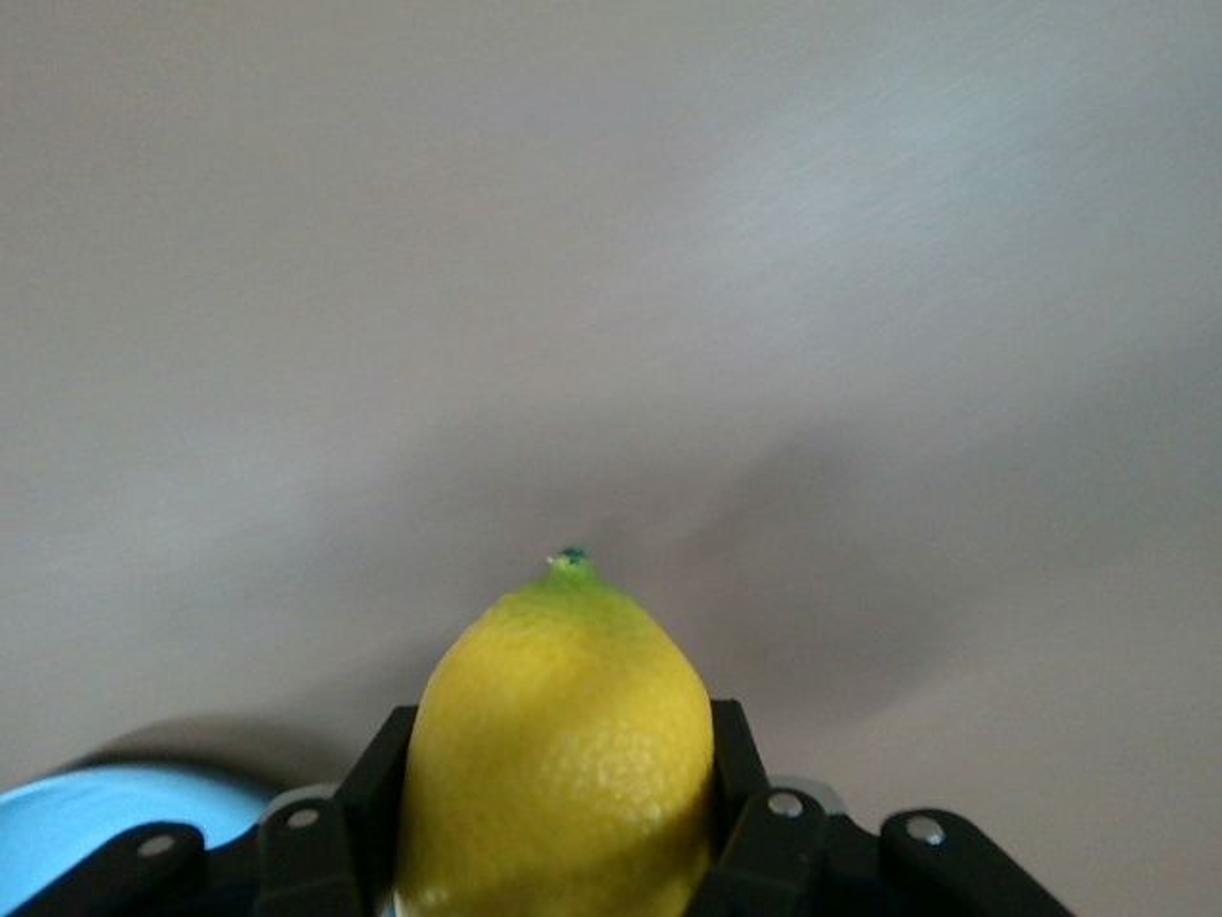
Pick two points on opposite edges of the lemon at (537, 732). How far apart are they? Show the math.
True size ≈ 5.2 cm
Endpoints: (413, 732), (711, 732)
Size in pixels = 711 - 413 = 298 px
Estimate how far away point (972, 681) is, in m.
0.217
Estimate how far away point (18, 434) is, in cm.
23.7
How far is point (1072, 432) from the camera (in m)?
0.203
